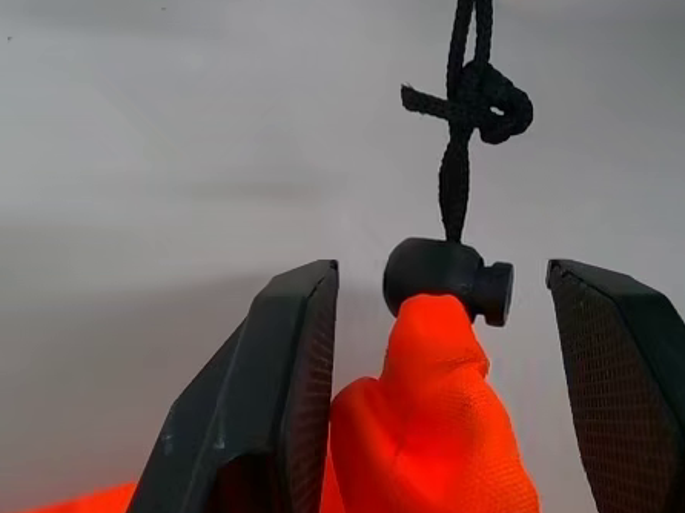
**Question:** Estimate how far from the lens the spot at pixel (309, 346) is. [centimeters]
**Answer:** about 8.6 cm

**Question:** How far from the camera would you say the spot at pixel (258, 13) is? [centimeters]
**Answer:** about 17.4 cm

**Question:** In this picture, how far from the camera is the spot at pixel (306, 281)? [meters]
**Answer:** about 0.102 m

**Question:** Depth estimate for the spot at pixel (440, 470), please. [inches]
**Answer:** about 3.2 in

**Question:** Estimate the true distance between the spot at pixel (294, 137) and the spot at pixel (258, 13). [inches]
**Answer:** about 1.8 in

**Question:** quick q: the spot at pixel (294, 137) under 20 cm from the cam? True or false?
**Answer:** true

